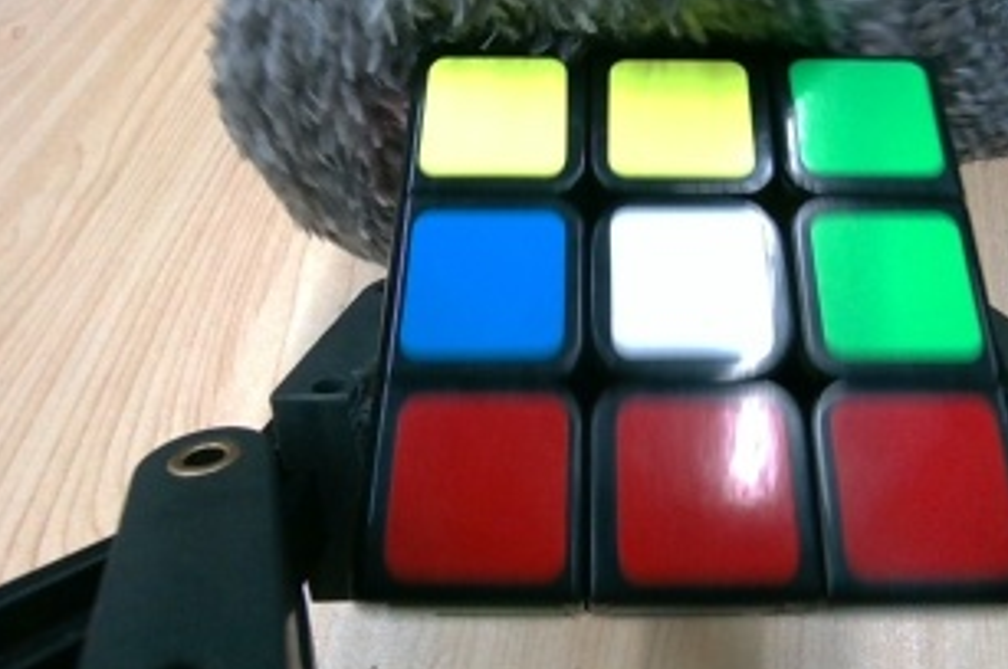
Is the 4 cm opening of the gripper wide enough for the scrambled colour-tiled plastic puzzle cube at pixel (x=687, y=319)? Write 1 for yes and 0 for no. 0
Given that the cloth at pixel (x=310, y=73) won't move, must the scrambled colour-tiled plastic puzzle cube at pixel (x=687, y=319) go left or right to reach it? left
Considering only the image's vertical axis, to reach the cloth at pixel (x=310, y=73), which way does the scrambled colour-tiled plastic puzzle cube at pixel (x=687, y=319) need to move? up
